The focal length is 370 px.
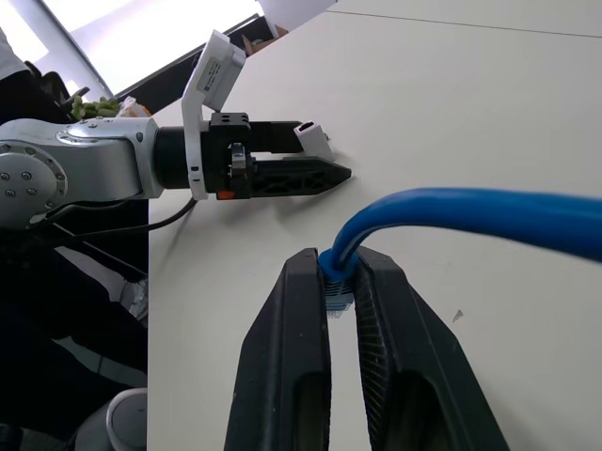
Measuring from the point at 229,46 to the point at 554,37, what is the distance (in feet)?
0.85

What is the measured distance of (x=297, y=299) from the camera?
7.1 cm

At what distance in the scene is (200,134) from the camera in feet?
0.85

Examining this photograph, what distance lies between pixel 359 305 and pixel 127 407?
0.32 meters

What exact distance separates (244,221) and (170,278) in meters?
0.07

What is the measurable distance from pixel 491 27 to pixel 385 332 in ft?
1.31

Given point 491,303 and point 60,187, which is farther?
point 60,187

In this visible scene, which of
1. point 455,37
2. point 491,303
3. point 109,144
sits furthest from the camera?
point 455,37

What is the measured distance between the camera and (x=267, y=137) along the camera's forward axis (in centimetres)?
30.0

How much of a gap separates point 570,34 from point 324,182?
23.0 centimetres

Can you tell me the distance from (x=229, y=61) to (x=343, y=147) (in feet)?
0.39

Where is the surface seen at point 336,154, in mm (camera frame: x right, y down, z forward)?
(34, -62, 315)

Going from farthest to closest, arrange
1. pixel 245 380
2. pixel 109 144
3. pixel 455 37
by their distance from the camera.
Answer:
pixel 455 37
pixel 109 144
pixel 245 380

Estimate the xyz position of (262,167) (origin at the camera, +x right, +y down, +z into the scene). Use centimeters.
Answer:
(-2.4, -4.3, 27.0)

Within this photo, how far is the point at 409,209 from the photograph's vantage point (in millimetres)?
60

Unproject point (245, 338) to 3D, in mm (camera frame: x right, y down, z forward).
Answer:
(-9, 21, 70)

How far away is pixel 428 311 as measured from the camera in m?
0.07

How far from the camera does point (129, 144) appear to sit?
0.855 ft

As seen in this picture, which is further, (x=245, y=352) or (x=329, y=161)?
(x=329, y=161)

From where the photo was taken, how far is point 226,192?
0.921 feet

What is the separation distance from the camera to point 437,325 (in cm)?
6.7

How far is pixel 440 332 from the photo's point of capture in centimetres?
6.6

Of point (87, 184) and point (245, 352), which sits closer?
point (245, 352)
